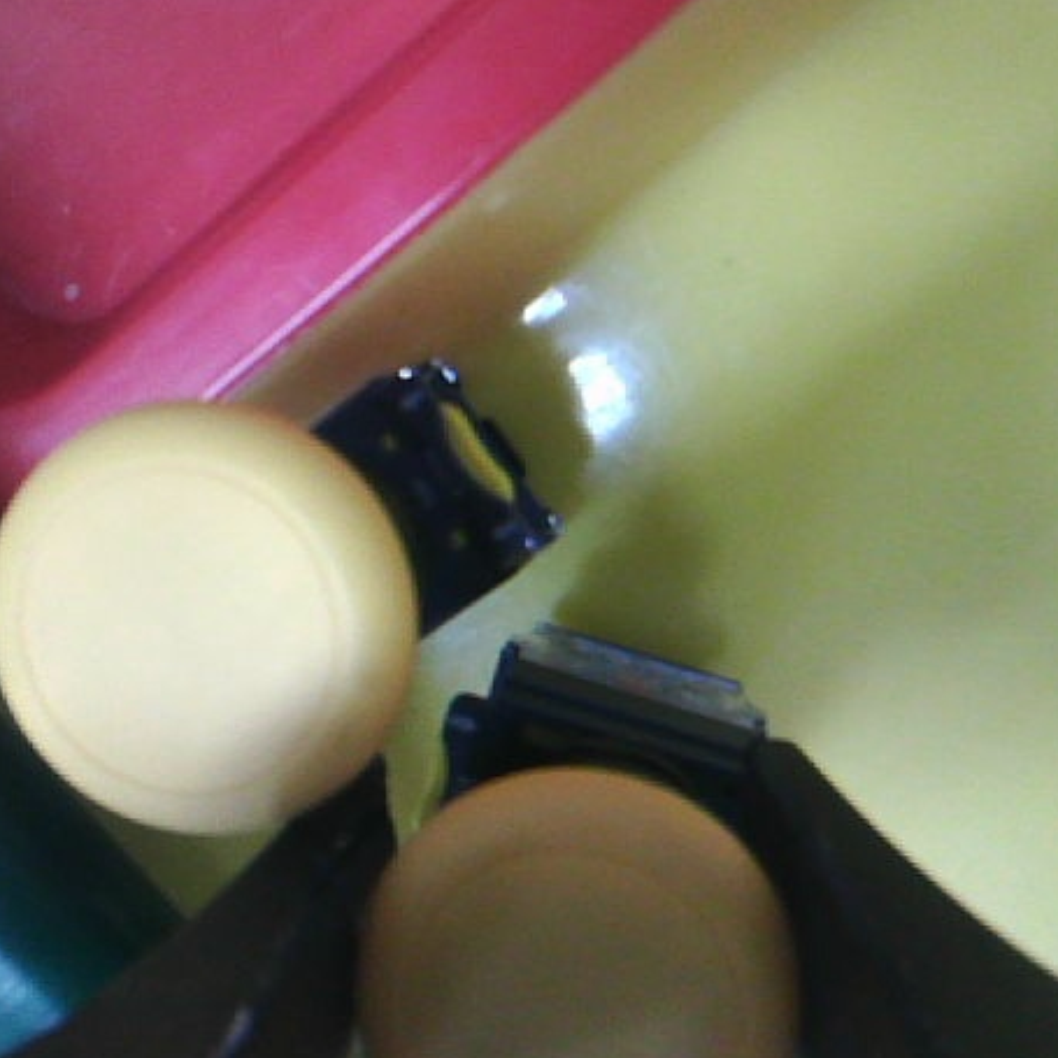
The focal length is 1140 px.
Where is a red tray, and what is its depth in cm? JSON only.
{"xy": [96, 201], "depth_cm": 16.8}
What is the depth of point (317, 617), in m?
0.095
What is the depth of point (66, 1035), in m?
0.068
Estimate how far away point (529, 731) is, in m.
0.110
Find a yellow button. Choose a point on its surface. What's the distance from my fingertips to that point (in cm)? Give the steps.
Where the fingertips would meet: pixel (592, 838), depth ≈ 11.7 cm
Yellow button: pixel (201, 584), depth ≈ 9.5 cm
Ahead = object depth - fingertip depth = 9.5 - 11.7 = -2.2 cm
Right of the fingertips ≈ -3.3 cm
Down from the fingertips ≈ -2.7 cm
Total distance = √(ahead² + right² + down²) = √((-2.2)² + (-3.3)² + (-2.7)²) = 4.8 cm
